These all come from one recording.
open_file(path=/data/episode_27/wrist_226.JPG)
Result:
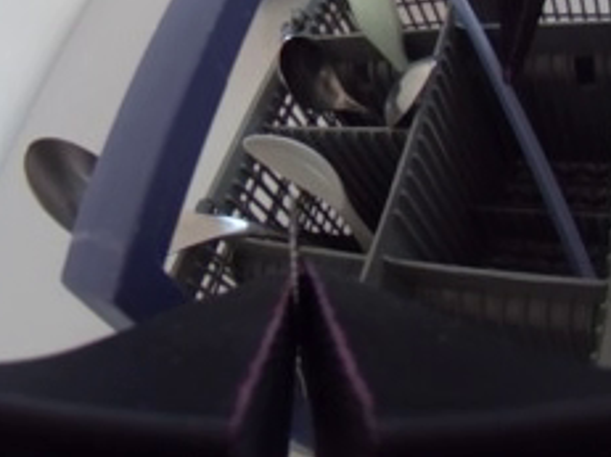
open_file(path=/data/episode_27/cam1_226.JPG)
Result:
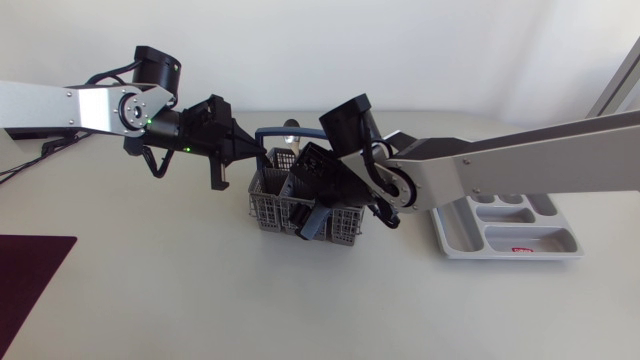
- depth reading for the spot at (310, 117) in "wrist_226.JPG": 24.4 centimetres.
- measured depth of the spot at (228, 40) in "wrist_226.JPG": 10.5 centimetres.
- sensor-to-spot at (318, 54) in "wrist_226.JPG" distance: 24.3 centimetres.
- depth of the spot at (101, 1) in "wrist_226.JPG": 67.0 centimetres.
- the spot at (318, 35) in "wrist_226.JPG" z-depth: 24.2 centimetres.
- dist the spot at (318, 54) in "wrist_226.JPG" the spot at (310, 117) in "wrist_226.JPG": 2.7 centimetres.
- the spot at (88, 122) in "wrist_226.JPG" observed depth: 53.1 centimetres.
